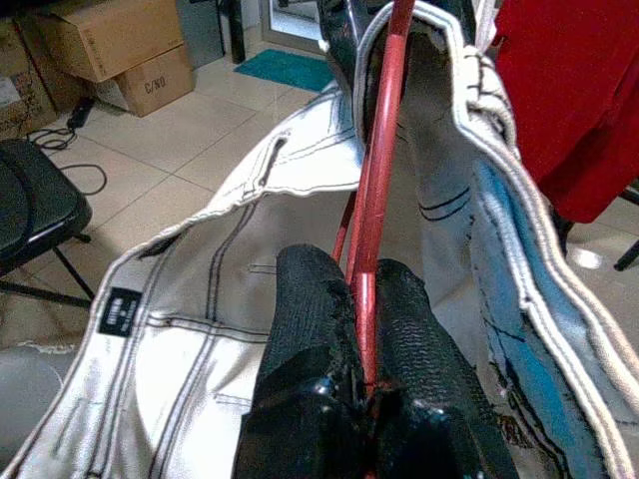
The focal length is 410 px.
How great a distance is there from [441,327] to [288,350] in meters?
0.03

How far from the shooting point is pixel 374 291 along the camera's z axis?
0.08m

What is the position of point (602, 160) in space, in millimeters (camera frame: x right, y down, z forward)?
(646, -177, 912)

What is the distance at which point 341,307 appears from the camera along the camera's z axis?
0.07m

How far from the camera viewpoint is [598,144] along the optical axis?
908 millimetres

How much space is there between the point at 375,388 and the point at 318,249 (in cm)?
3.5

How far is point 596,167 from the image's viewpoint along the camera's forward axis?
0.92 meters

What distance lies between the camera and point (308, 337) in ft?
0.21

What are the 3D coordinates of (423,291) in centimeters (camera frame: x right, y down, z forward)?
(2.0, 1.0, 7.6)

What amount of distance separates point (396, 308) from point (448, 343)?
10 mm

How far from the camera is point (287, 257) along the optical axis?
0.283 ft

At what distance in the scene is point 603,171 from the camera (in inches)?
36.06

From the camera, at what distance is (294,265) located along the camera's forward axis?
0.267 ft

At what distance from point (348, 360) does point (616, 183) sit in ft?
3.60

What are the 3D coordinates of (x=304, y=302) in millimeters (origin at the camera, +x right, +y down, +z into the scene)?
(-3, 11, 70)

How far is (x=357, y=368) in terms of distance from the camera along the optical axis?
61 millimetres
